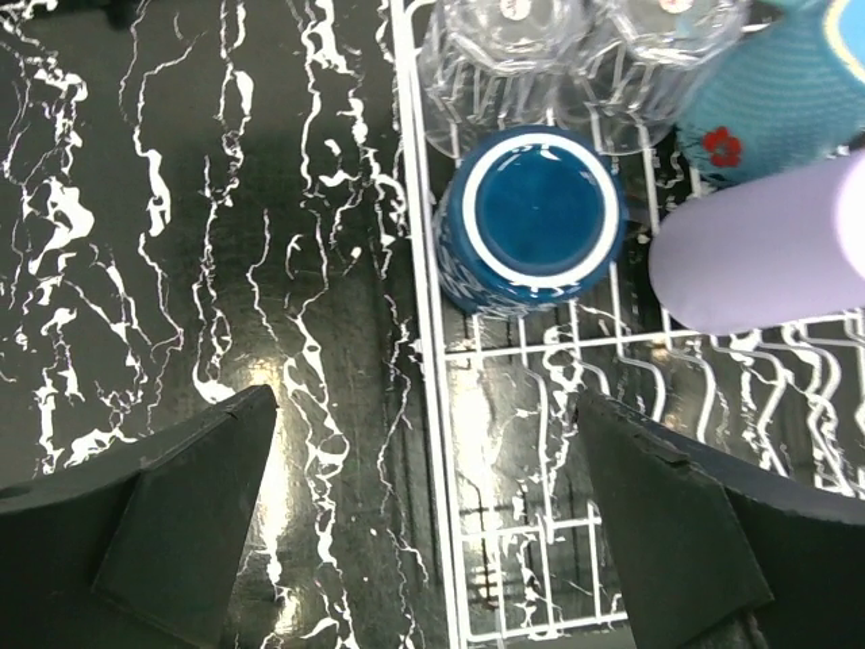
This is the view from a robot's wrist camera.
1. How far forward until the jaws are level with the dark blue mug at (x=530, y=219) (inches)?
The fingertips would draw even with the dark blue mug at (x=530, y=219) after a forward move of 4.3 in.
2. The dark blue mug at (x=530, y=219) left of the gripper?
No.
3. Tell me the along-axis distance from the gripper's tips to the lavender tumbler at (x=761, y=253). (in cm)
Counting only the direction the gripper points, the lavender tumbler at (x=761, y=253) is ahead of the jaw tips by 10.2 cm.
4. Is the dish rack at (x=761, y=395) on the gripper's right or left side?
Relative to the gripper, the dish rack at (x=761, y=395) is on the right.
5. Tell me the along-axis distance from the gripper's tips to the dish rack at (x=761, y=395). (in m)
The forward distance from the fingertips along the approach axis to the dish rack at (x=761, y=395) is 0.116 m.
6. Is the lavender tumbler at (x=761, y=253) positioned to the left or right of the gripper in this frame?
Horizontally, the lavender tumbler at (x=761, y=253) is offset from the gripper to the right.
